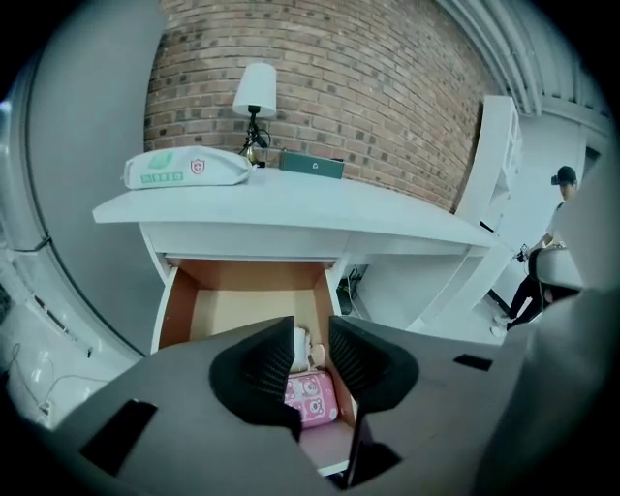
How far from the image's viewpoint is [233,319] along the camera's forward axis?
28.0 cm

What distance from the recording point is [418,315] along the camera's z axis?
517mm

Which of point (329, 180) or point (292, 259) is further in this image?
point (329, 180)

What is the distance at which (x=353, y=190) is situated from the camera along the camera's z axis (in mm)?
345

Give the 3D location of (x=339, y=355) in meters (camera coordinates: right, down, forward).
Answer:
(0.021, 0.072, 0.083)

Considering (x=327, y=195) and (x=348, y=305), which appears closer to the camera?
(x=327, y=195)

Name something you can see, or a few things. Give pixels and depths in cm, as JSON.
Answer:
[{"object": "open drawer", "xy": [180, 308], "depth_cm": 21.1}]

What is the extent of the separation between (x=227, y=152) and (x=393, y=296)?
0.871 m

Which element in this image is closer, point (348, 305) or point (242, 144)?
point (242, 144)

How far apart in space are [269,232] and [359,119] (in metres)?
0.801

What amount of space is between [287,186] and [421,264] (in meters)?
0.624

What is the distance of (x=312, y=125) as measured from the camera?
1.860 feet

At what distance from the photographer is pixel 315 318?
31.1cm

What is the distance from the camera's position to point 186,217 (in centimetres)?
10.6

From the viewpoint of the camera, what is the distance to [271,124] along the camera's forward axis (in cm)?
52.9

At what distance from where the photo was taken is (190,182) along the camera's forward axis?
0.502ft

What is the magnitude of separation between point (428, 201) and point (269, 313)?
1366 mm

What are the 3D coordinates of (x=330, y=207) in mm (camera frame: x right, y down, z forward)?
(25, -44, 162)
